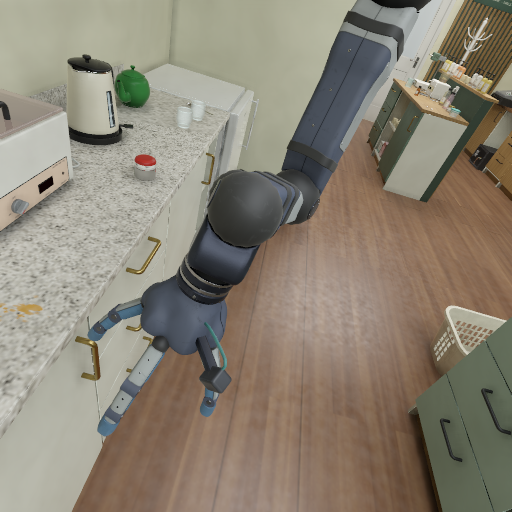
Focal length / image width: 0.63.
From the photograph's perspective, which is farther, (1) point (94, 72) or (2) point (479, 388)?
(2) point (479, 388)

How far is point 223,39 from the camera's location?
2.03 m

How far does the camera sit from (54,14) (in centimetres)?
107.5

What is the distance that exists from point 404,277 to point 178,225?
1856 millimetres

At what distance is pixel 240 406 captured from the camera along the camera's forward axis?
143.3cm

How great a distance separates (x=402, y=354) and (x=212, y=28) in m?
2.23

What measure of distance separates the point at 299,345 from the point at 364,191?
2260 millimetres

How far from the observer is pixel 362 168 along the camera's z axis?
3.97 m

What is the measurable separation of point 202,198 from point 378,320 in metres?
1.31

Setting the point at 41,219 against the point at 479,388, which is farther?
the point at 479,388

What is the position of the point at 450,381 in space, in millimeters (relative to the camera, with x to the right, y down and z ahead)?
(804, 519, 1368)

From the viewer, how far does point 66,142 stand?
0.82 meters

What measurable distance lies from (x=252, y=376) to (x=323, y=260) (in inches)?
43.50

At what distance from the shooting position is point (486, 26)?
15.714ft

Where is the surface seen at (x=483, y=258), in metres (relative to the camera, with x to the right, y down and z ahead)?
(2.069, 0.023, 3.011)

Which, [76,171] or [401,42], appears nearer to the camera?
[401,42]

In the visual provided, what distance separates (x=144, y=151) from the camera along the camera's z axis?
112.9 cm

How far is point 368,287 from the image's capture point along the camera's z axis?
2.28 metres

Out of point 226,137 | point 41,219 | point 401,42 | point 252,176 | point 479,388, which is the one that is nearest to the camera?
point 252,176

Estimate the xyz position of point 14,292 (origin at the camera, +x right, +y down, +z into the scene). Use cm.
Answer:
(-44.1, 6.7, 60.5)

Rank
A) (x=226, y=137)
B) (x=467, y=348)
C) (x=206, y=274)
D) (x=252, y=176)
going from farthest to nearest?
(x=467, y=348) → (x=226, y=137) → (x=206, y=274) → (x=252, y=176)

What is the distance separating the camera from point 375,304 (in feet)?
7.09

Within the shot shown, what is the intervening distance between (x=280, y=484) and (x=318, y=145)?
4.169 feet
